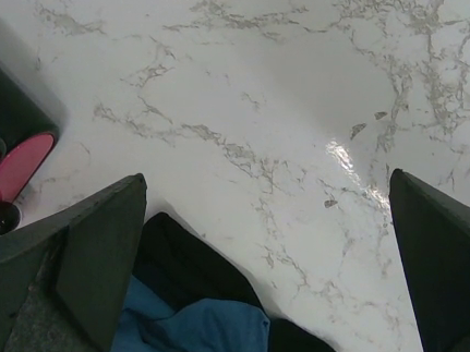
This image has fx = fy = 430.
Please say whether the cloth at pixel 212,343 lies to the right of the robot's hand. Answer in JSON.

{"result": false}

